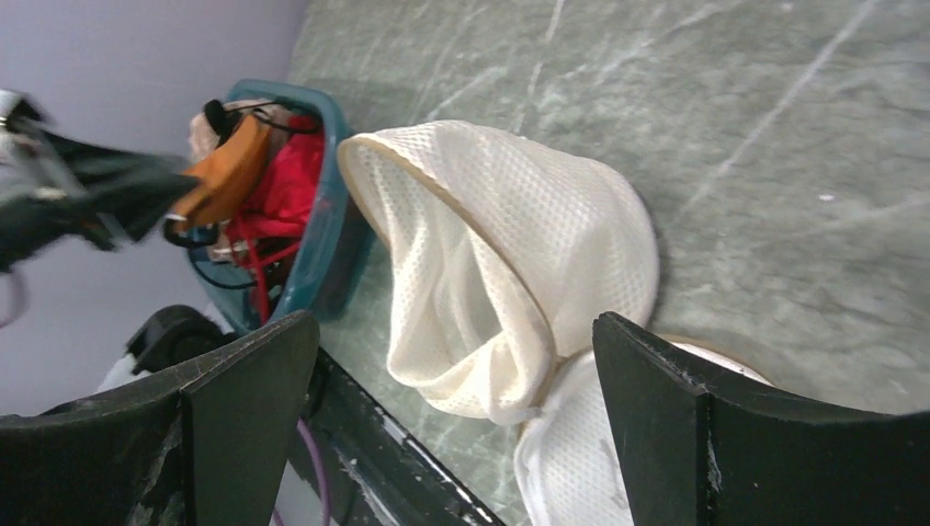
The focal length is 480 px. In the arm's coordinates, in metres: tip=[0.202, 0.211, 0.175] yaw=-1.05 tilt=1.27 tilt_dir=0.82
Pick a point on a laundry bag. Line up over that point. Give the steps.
Laundry bag: at (508, 219)
Where the gripper would land: (672, 353)
Error right in the image ≈ -0.041 m
Error up in the image ≈ 0.065 m
Image right, in the arm's axes = (cos(yaw), sin(yaw)) = (cos(-1.05), sin(-1.05)) = (0.498, -0.867)
Image up, in the arm's axes = (-sin(yaw), cos(yaw)) = (0.867, 0.498)
Move = error right * image right + error up * image up = -0.041 * (0.498, -0.867) + 0.065 * (0.867, 0.498) = (0.036, 0.068) m
Goal = tip + move = (0.202, 0.211) + (0.036, 0.068) = (0.238, 0.279) m
Distance to move = sqrt(0.036^2 + 0.068^2) = 0.077 m
Already lined up (within 0.02 m)? 0.077 >= 0.02, so no
